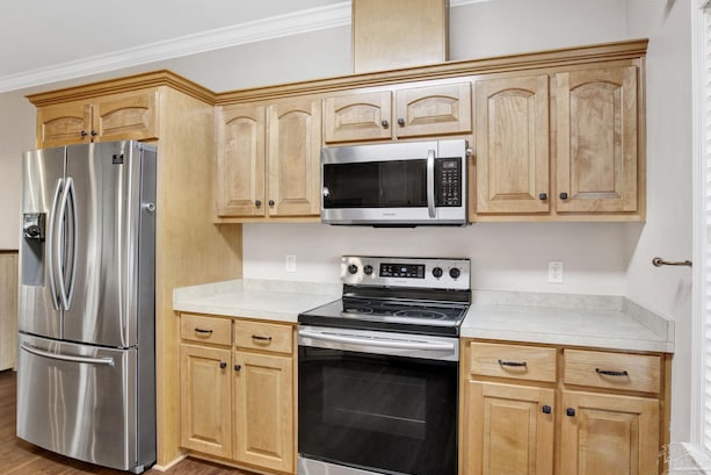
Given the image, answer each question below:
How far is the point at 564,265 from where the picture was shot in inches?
87.2

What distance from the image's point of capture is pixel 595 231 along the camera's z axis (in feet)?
7.10

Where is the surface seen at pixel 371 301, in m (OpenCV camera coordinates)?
(0.09, 0.37, 2.40)

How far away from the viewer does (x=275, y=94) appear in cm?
241

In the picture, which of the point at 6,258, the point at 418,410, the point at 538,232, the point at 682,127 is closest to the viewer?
the point at 682,127

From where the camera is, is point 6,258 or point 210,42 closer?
point 210,42

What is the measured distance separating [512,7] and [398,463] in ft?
8.03

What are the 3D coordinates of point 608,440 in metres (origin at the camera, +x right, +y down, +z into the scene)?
(0.98, 0.79, 1.62)

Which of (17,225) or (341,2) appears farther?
(17,225)

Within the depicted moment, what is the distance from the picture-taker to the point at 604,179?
1.88 m

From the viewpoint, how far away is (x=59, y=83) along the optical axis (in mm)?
3657

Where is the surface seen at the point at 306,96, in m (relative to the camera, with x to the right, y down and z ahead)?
(-0.28, -0.80, 2.35)

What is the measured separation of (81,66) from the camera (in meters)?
3.53

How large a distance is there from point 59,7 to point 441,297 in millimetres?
3026

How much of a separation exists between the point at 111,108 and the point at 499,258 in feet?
7.69

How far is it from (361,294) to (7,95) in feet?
13.1

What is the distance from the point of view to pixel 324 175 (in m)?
2.24

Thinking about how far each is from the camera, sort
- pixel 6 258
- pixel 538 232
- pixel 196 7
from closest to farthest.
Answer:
1. pixel 538 232
2. pixel 196 7
3. pixel 6 258

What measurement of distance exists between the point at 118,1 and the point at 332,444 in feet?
9.46

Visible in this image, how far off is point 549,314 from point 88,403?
2.43m

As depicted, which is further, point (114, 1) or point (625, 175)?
point (114, 1)

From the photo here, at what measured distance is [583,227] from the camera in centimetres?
217

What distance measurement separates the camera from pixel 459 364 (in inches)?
70.0
